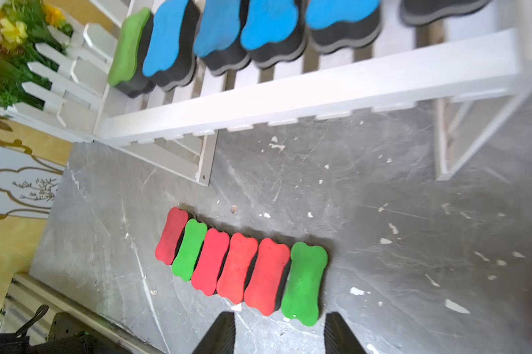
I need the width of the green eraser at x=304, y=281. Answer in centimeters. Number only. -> 3.4
